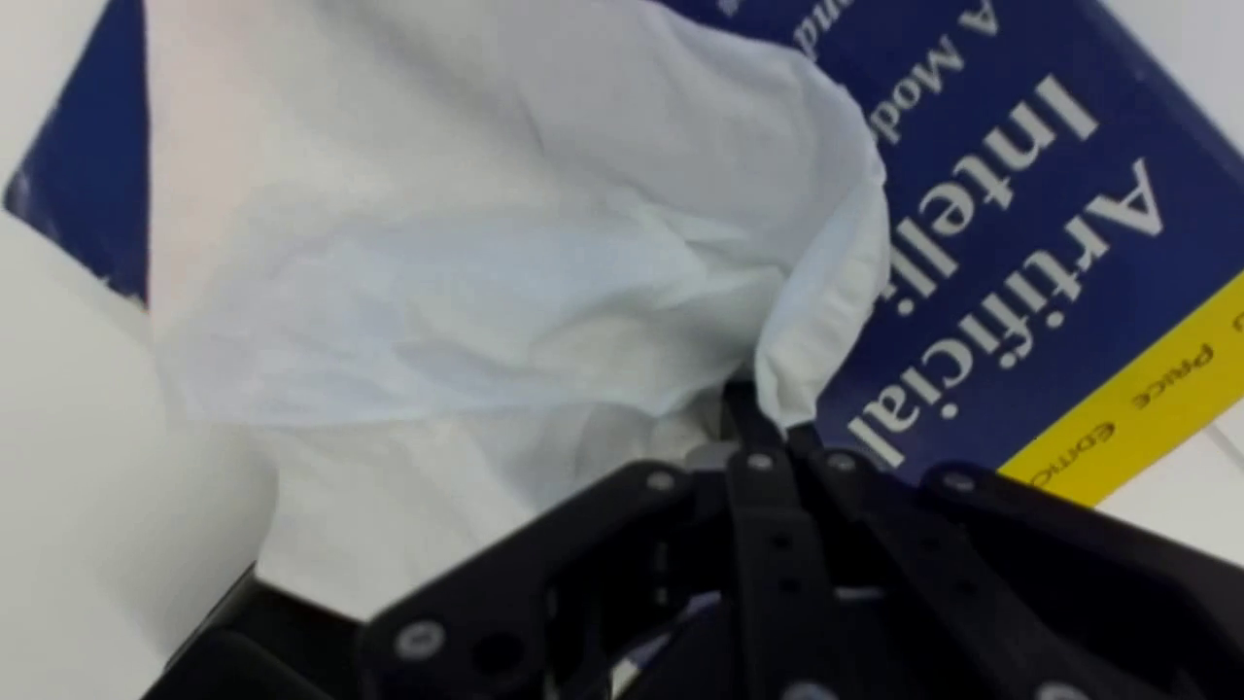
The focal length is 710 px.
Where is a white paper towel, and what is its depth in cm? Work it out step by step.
Location: (520, 207)
Edges: (152, 310), (871, 302)
Size in the image = sqrt((871 - 152)^2 + (310 - 302)^2) = 719 px
Physical size ≈ 15.7 cm
Depth = focal length * physical size / size in the image = 710 * 15.7 / 719 = 15.5 cm
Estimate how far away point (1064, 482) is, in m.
0.167
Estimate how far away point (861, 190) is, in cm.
14.4
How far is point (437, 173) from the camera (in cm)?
15.5
